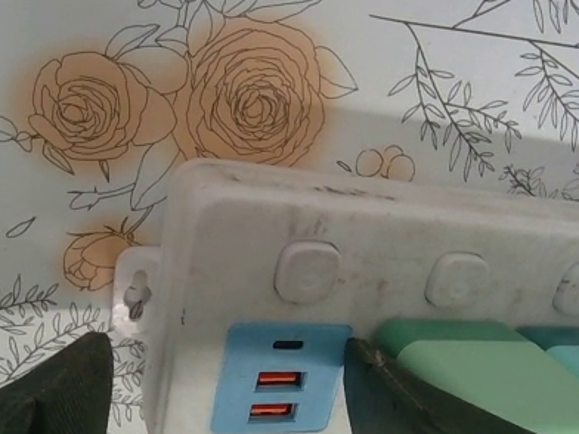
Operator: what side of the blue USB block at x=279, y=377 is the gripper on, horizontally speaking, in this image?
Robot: left
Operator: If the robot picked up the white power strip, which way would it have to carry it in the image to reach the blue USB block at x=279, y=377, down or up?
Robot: down
